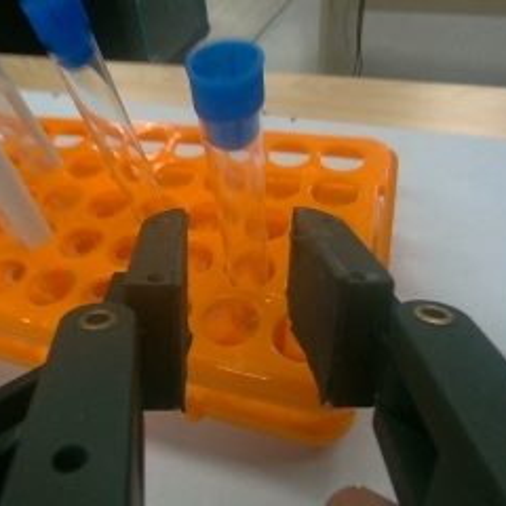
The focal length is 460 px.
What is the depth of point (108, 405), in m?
0.057
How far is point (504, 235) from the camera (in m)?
0.216
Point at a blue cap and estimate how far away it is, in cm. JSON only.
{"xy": [70, 51], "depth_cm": 13.5}
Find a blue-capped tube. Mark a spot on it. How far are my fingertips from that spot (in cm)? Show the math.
Where the fingertips would meet: pixel (242, 279), depth ≈ 11.2 cm
Blue-capped tube: pixel (112, 127), depth ≈ 15.5 cm
Ahead = object depth - fingertip depth = 15.5 - 11.2 = 4.3 cm
Right of the fingertips ≈ -4.0 cm
Down from the fingertips ≈ -4.9 cm
Distance = √(ahead² + right² + down²) = √(4.3² + (-4.0)² + (-4.9)²) = 7.6 cm
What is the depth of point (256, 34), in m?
2.135
